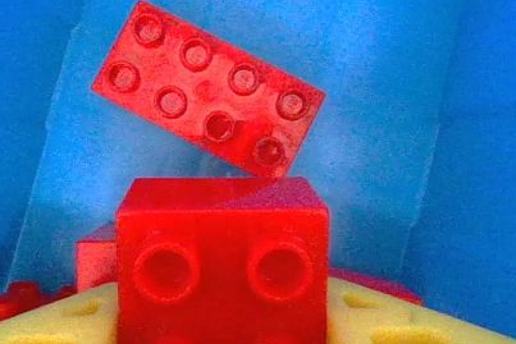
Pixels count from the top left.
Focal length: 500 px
To crop the red two-by-two brick near (222, 301) out of the photo while keeping the red two-by-four brick near (209, 105), which edge should you trim from: top or bottom? Answer: bottom
When handing tools across in bottom-to-top image order, which of the red two-by-two brick near (222, 301) or the red two-by-four brick near (209, 105) passes over first? Answer: the red two-by-two brick
